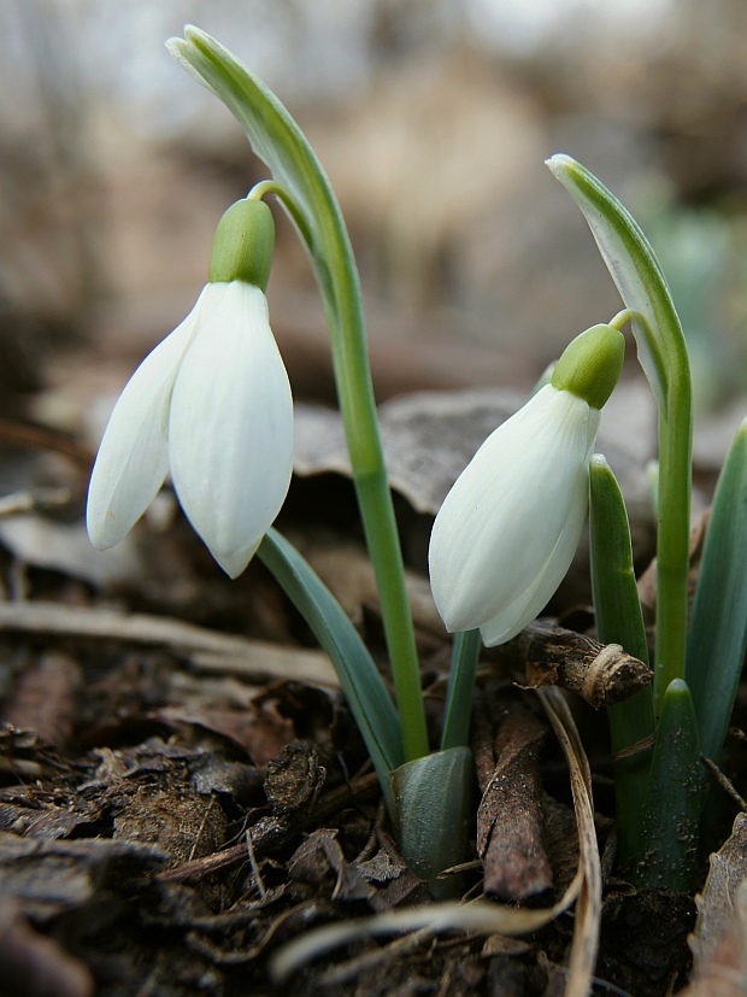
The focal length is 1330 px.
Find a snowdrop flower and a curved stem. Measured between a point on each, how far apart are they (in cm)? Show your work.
Snowdrop flower: pixel (206, 412), depth: about 9.2 cm
Curved stem: pixel (670, 500), depth: about 9.9 cm
Gap across the image: about 3.4 cm
Depth gap = 9.9 - 9.2 = 0.7 cm
Total distance = sqrt(gap across the image^2 + depth gap^2) = sqrt(3.4^2 + 0.7^2) = 3.5 cm
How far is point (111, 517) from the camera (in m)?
0.096
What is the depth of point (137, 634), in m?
0.141
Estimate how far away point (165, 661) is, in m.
0.139
